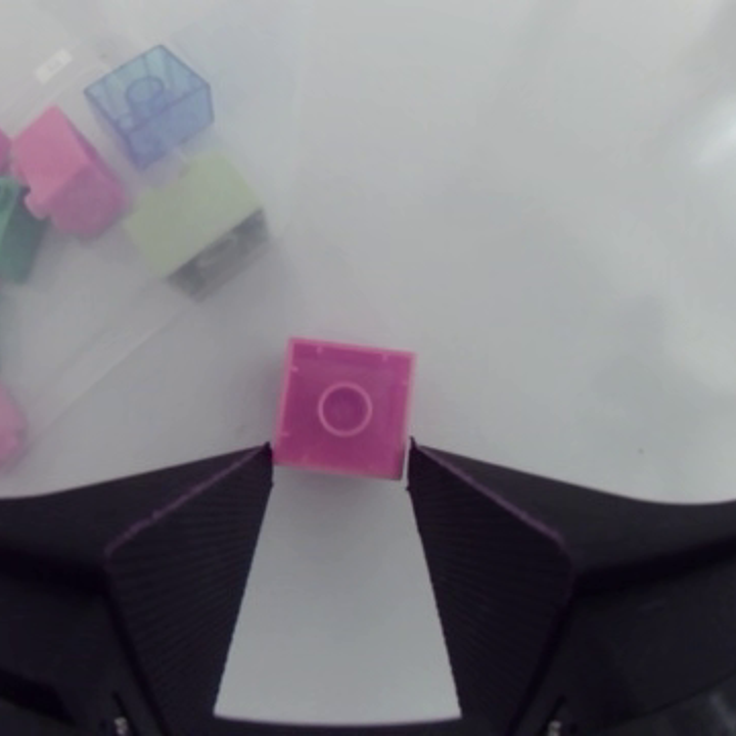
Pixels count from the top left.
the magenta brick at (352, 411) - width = 0.031 m
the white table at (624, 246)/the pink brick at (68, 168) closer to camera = the pink brick
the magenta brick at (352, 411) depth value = 0.111 m
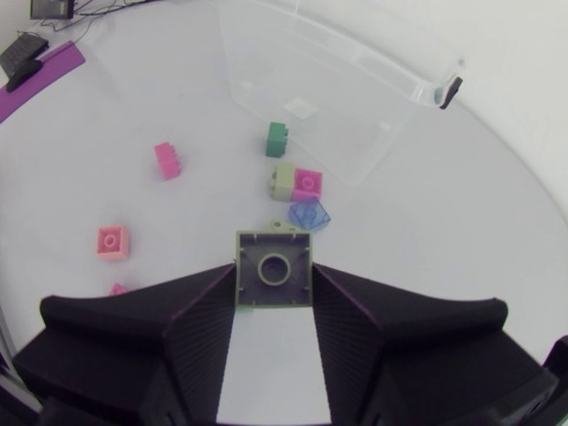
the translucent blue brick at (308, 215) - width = 0.032 m
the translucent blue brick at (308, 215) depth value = 0.275 m
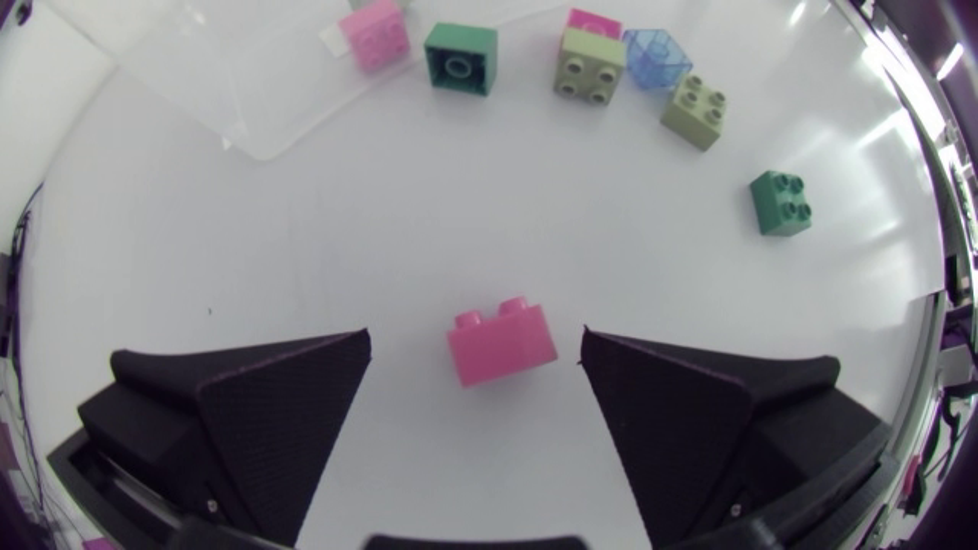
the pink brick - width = 0.019 m
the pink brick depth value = 0.105 m
